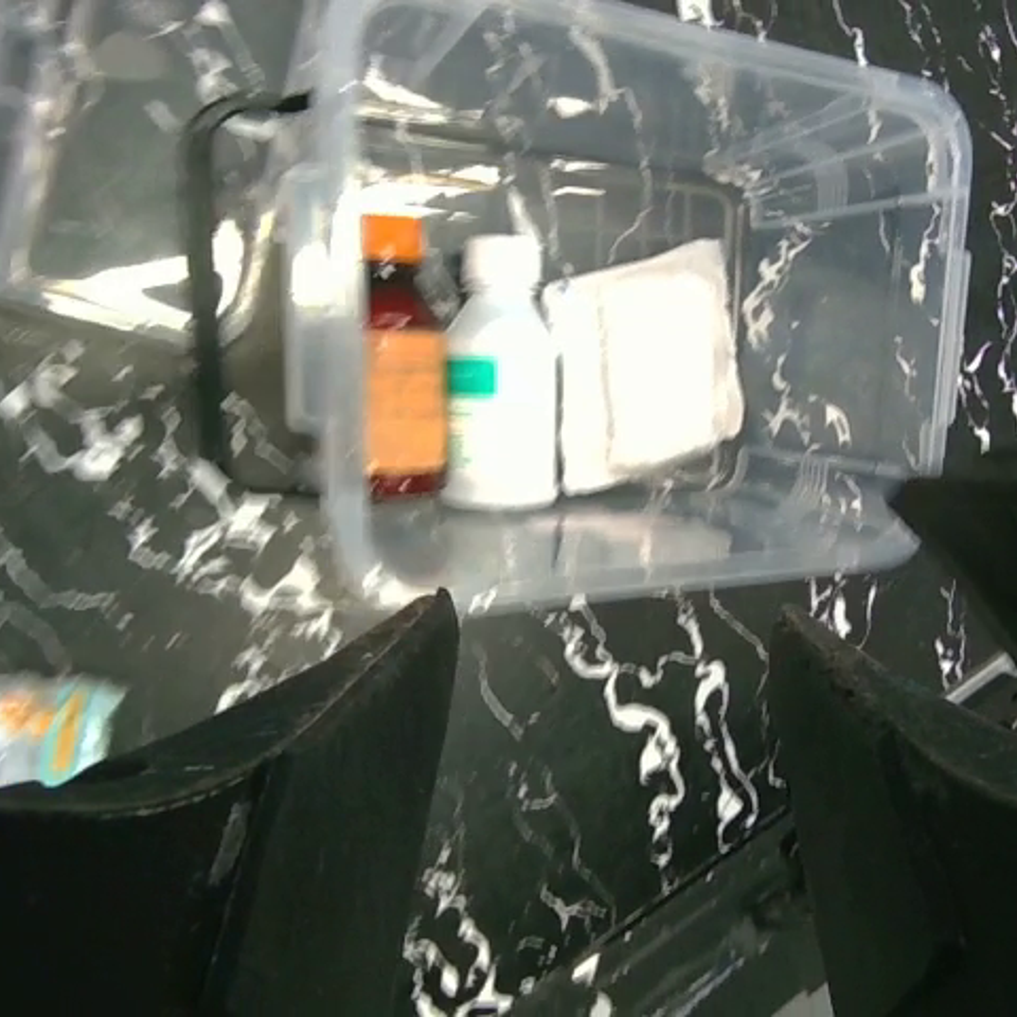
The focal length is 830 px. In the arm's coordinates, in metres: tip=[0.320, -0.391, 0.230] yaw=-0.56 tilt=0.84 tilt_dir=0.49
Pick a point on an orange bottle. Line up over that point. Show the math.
Orange bottle: at (405, 359)
Where the gripper would land: (390, 498)
Gap right in the image ≈ 0.007 m
Gap up in the image ≈ 0.048 m
Image right, in the arm's axes = (cos(yaw), sin(yaw)) = (cos(-0.56), sin(-0.56)) = (0.847, -0.531)
Image up, in the arm's axes = (-sin(yaw), cos(yaw)) = (0.531, 0.847)
Move = gap right × image right + gap up × image up = 0.007 × (0.847, -0.531) + 0.048 × (0.531, 0.847) = (0.031, 0.037) m
Goal = tip + move = (0.320, -0.391) + (0.031, 0.037) = (0.351, -0.354) m
Length of the move = √(0.031² + 0.037²) = 0.048 m
Lined up before moving (within 0.02 m)? 0.048 ≥ 0.02, so no
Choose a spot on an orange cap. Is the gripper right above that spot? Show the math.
Orange cap: at (390, 238)
Where the gripper would land: (390, 498)
Gap right in the image ≈ 0.006 m
Gap up in the image ≈ 0.089 m
Image right, in the arm's axes = (cos(yaw), sin(yaw)) = (cos(-0.56), sin(-0.56)) = (0.847, -0.531)
Image up, in the arm's axes = (-sin(yaw), cos(yaw)) = (0.531, 0.847)
Move = gap right × image right + gap up × image up = 0.006 × (0.847, -0.531) + 0.089 × (0.531, 0.847) = (0.052, 0.072) m
Goal = tip + move = (0.320, -0.391) + (0.052, 0.072) = (0.372, -0.319) m
Length of the move = √(0.052² + 0.072²) = 0.089 m
Lined up (within 0.02 m)? 0.089 ≥ 0.02, so no
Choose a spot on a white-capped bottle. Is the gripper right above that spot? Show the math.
White-capped bottle: at (498, 344)
Where the gripper would land: (390, 498)
Gap right in the image ≈ 0.042 m
Gap up in the image ≈ 0.053 m
Image right, in the arm's axes = (cos(yaw), sin(yaw)) = (cos(-0.56), sin(-0.56)) = (0.847, -0.531)
Image up, in the arm's axes = (-sin(yaw), cos(yaw)) = (0.531, 0.847)
Move = gap right × image right + gap up × image up = 0.042 × (0.847, -0.531) + 0.053 × (0.531, 0.847) = (0.064, 0.023) m
Goal = tip + move = (0.320, -0.391) + (0.064, 0.023) = (0.384, -0.368) m
Length of the move = √(0.064² + 0.023²) = 0.068 m
Lined up (within 0.02 m)? 0.068 ≥ 0.02, so no
